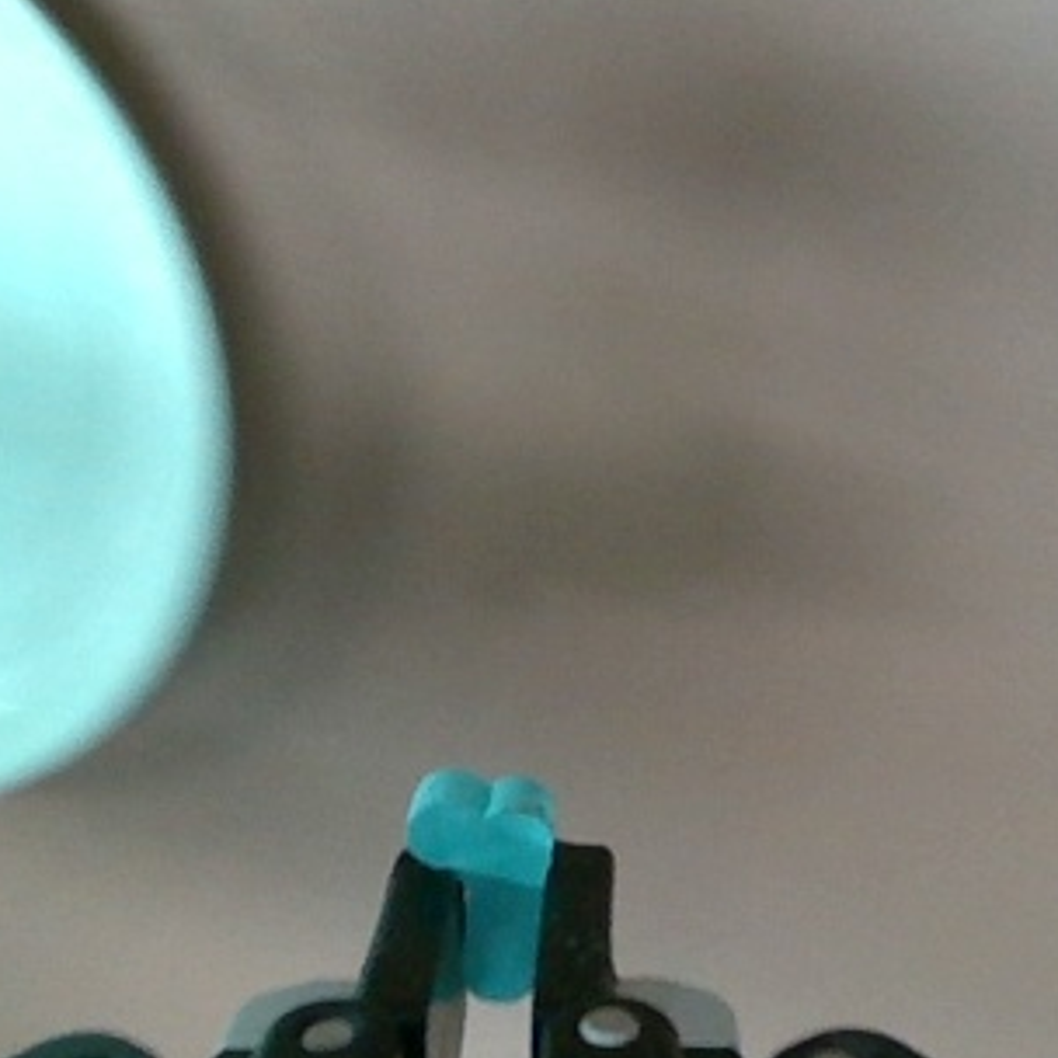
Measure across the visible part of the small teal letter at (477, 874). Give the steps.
Physical size ≈ 2.2 cm
Endpoints: (465, 976), (489, 779)
Size in pixels = sqrt((489 - 465)^2 + (976 - 779)^2) = 198 px
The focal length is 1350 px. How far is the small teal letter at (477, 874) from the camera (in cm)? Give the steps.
Depth = focal length * physical size / size in pixels = 1350 * 2.2 / 198 = 15.0 cm
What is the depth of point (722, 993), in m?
0.30
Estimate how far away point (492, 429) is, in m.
0.25
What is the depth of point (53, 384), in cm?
25.2
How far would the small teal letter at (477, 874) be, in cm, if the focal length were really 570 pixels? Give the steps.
Depth = focal length * physical size / size in pixels = 570 * 2.2 / 198 = 6.3 cm
